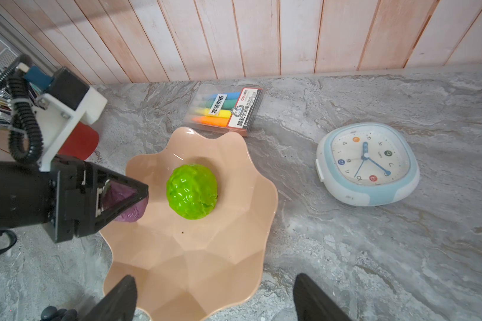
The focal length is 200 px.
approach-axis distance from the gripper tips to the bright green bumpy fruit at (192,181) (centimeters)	16.5
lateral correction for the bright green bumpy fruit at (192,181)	left
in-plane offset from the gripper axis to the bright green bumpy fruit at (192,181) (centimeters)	left by 2.4, down by 3.9
